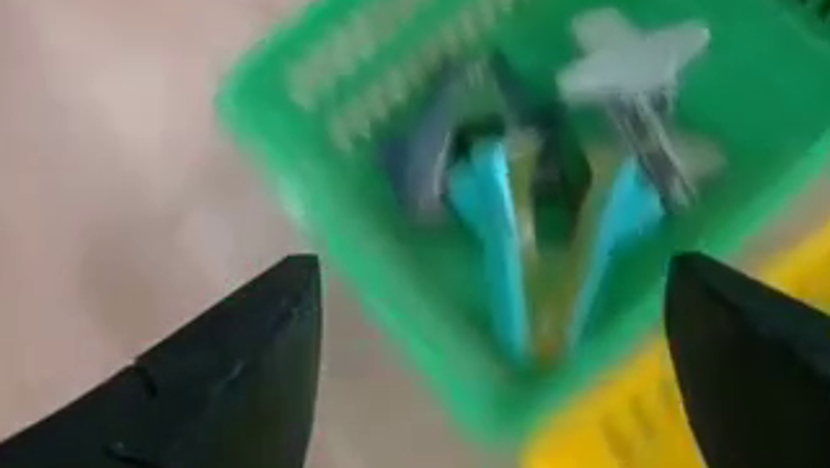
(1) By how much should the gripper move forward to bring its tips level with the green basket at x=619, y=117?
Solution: 11.1 cm
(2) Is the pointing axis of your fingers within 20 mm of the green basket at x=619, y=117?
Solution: No
